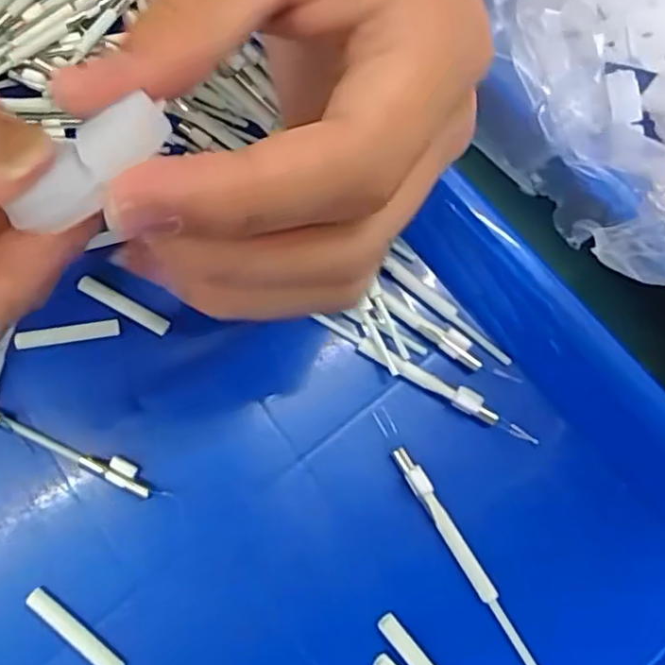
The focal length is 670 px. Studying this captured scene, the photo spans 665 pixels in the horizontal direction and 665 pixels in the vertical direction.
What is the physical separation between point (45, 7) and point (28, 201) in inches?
6.13

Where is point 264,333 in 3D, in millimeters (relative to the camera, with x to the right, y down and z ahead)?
(-24, -1, 228)

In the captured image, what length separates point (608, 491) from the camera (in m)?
0.223

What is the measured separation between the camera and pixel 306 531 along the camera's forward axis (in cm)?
21.5

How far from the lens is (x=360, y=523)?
8.51 inches

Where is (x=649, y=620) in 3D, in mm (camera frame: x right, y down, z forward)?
(88, 80, 219)

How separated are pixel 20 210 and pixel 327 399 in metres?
0.132

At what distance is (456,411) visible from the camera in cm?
22.9

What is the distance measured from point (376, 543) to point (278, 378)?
0.189 feet

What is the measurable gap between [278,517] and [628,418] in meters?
0.110

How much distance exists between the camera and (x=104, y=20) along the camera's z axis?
0.734ft

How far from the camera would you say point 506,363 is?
0.232 m

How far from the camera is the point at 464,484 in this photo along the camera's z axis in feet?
0.746

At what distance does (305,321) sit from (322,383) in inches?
0.83

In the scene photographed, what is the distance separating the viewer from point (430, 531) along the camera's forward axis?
21.6cm

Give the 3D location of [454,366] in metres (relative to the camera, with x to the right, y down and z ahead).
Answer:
(0.038, 0.010, 0.232)

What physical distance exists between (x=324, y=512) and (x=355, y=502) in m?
0.010

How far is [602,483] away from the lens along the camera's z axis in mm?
223
